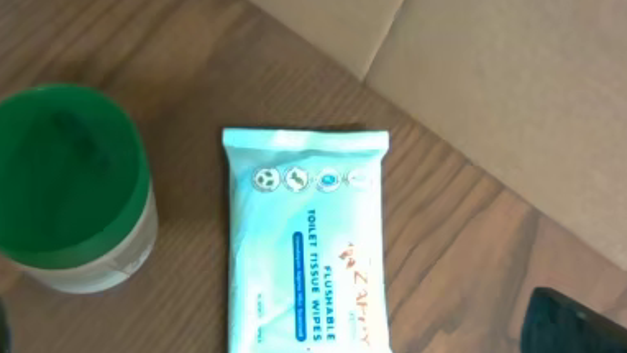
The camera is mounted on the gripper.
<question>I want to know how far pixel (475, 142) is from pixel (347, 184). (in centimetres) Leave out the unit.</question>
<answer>8.0</answer>
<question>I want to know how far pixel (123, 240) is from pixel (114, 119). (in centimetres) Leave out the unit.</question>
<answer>4.6</answer>
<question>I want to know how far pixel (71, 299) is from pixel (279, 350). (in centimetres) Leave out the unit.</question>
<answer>10.0</answer>
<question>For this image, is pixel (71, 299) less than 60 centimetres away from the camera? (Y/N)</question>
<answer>Y</answer>
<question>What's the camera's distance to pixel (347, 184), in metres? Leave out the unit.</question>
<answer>0.271</answer>
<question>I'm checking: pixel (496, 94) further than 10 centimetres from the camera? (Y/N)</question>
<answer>Y</answer>
